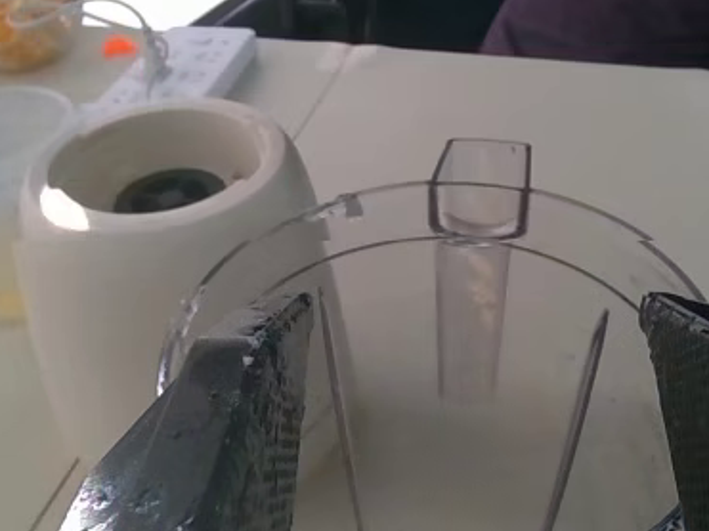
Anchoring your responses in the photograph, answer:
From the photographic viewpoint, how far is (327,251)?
227 millimetres

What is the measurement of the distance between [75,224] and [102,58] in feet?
1.685

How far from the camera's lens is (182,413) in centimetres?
7.1

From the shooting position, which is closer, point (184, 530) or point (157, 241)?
point (184, 530)

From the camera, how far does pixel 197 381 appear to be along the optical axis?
7.4 centimetres

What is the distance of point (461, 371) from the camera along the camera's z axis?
25.2cm

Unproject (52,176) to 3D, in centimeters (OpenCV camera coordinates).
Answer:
(-11.7, -3.5, 30.1)

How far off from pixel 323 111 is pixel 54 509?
1.303 feet

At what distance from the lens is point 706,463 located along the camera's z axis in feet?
0.271

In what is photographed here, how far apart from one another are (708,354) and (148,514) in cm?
5.7

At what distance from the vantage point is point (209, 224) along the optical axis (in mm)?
274

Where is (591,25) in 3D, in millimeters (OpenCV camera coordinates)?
(259, -263, 805)

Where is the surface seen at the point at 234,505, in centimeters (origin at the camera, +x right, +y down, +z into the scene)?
(-1.0, 2.1, 6.5)

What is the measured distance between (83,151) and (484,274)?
18.2cm

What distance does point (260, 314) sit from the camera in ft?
0.301

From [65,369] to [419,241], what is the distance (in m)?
0.165

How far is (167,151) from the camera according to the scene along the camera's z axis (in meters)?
0.334

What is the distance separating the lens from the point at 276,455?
0.263 ft
